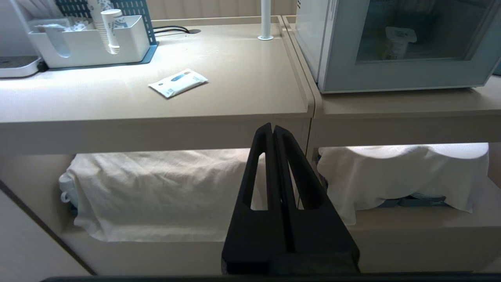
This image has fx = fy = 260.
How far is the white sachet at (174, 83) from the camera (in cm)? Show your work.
Actual size ≈ 12.1 cm
Endpoints: (157, 91), (200, 74)
Apparent size = √((200 − 157)² + (91 − 74)²) = 46 px
Depth = focal length × actual size ÷ apparent size = 260 × 12.1 ÷ 46 = 68.4 cm
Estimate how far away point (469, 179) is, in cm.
79.6
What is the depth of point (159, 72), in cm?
72.5
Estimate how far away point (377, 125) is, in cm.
56.8
